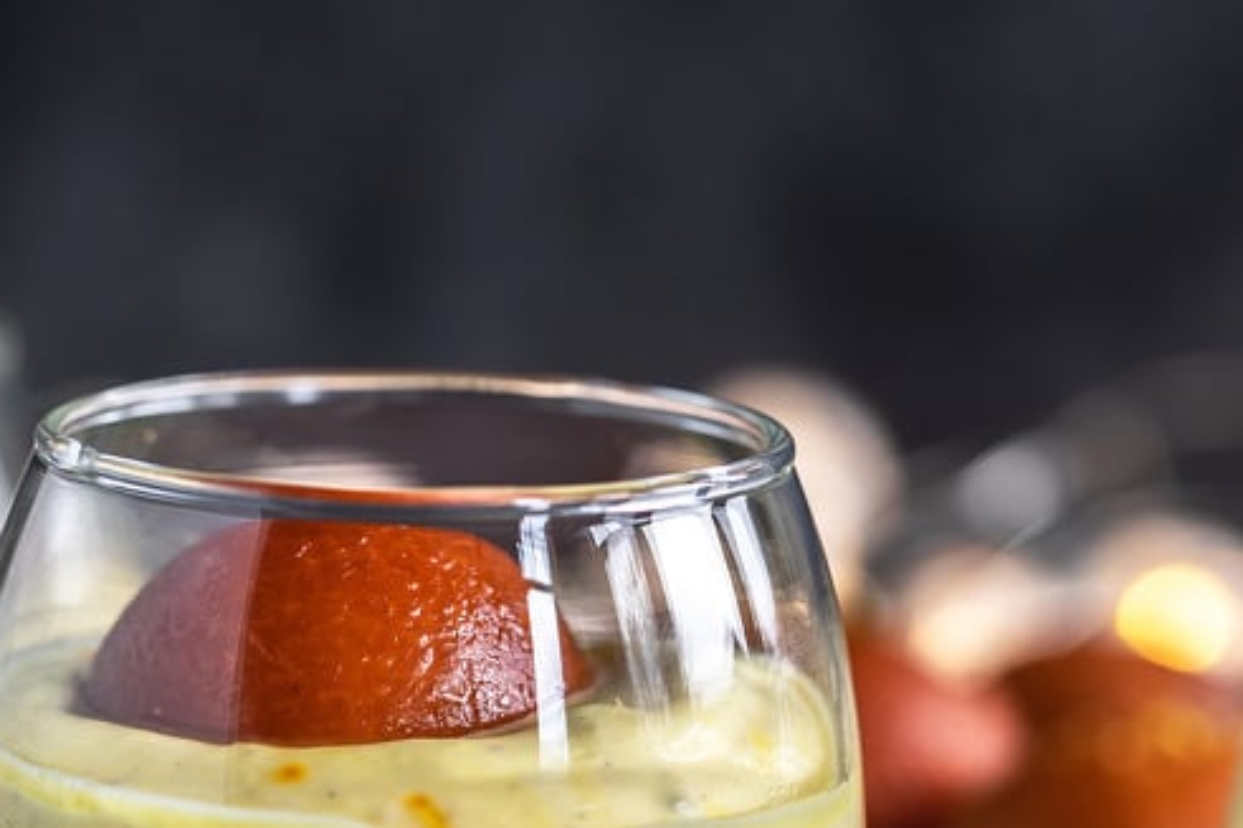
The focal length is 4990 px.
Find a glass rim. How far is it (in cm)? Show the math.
Pixel: (330, 495)
Opposite edges: (34, 441), (793, 449)
Size in the image = sqrt((793 - 34)**2 + (449 - 441)**2) = 759 px
Physical size ~ 6.2 cm
Distance = focal length * physical size / size in the image = 4990 * 6.2 / 759 = 40.8 cm
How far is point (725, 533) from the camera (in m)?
0.392
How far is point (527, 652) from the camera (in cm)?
38.0
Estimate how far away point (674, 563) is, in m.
0.387
